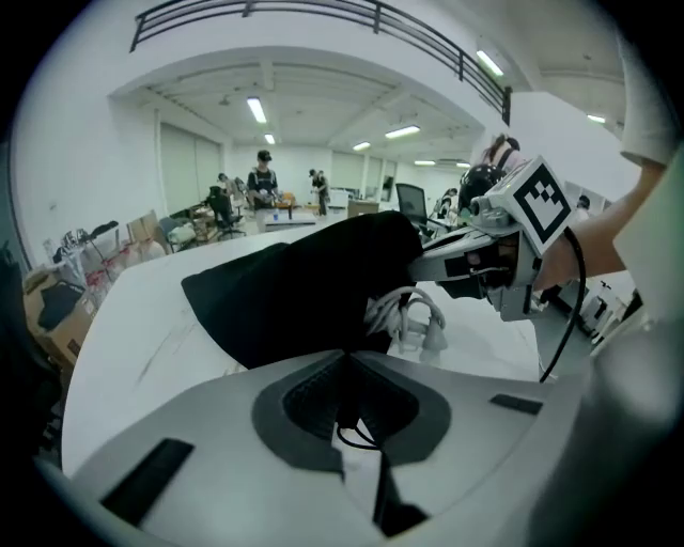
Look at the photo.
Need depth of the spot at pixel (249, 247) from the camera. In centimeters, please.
Roughly 39.5 centimeters from the viewpoint.

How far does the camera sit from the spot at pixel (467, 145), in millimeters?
3122 millimeters or so.

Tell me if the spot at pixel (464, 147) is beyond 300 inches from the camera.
nope

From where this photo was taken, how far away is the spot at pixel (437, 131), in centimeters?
293.8 centimeters or so.

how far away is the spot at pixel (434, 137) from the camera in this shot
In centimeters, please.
Roughly 312.6 centimeters.

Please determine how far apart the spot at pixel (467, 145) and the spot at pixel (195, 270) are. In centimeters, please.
My estimate is 578.7 centimeters.

